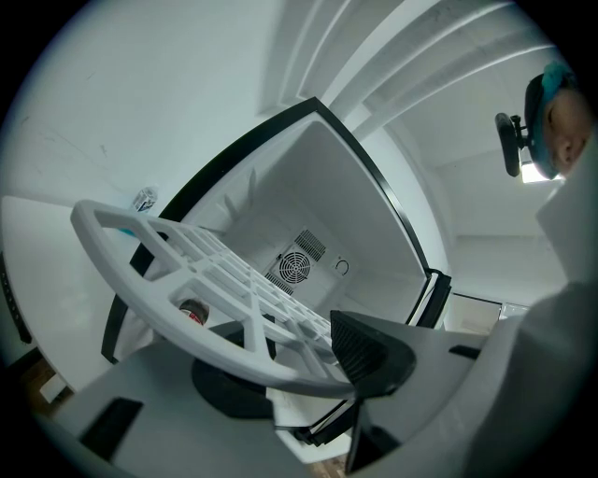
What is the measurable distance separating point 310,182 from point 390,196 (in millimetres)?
144

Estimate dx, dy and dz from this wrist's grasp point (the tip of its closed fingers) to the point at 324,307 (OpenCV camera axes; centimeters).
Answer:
(5.8, 14.4, 28.0)

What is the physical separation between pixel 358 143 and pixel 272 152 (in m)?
0.117

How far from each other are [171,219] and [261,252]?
0.237 meters

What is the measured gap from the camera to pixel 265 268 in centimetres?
33.1

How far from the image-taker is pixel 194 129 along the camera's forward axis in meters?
0.393

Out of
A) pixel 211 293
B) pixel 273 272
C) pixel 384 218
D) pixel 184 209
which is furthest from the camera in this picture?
pixel 273 272

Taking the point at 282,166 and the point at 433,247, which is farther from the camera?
the point at 433,247

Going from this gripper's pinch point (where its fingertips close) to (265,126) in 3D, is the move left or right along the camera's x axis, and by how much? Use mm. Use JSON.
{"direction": "left", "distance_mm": 46}

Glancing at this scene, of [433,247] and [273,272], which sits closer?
[273,272]

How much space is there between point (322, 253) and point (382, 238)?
0.169 meters

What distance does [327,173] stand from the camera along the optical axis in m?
0.211

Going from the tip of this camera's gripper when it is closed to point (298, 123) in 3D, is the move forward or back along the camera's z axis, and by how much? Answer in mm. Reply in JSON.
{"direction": "forward", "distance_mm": 25}

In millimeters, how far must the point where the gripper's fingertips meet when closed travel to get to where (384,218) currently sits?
183

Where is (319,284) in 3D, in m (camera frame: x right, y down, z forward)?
(0.047, 0.122, 0.382)

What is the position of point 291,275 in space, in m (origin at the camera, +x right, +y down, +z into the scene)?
(-0.026, 0.088, 0.345)

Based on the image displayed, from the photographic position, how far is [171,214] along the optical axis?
95 millimetres

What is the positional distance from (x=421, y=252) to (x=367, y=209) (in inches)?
5.80

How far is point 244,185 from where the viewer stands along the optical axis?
0.494ft

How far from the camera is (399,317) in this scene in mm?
234

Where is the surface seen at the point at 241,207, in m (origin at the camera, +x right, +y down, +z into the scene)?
(-0.102, -0.056, 0.223)

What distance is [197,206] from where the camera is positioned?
4.09 inches

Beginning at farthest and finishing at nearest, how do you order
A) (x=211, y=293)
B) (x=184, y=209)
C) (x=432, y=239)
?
(x=432, y=239)
(x=184, y=209)
(x=211, y=293)

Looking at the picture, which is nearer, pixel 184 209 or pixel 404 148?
pixel 184 209

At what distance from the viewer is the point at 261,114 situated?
22.43 inches

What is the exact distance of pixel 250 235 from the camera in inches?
12.54

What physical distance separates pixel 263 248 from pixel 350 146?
27.1 centimetres
